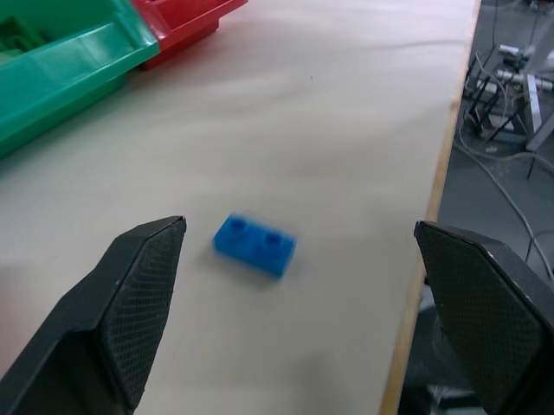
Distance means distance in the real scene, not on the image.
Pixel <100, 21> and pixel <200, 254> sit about 0.184 m from each other.
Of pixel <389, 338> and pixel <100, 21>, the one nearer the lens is pixel <389, 338>.
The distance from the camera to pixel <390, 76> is 0.264 m.
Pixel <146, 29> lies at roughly 0.226 m from the camera.
